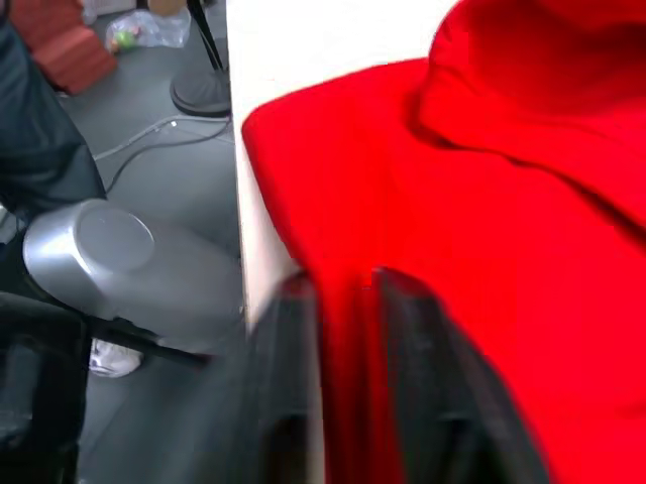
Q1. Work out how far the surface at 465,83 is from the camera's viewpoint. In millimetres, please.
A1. 137 millimetres

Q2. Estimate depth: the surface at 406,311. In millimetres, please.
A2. 77 millimetres

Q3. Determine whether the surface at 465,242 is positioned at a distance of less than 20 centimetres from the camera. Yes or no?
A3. yes

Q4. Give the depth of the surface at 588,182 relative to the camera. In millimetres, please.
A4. 119 millimetres

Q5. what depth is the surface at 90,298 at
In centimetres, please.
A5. 28.4 centimetres

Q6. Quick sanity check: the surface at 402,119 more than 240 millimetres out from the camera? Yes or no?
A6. no

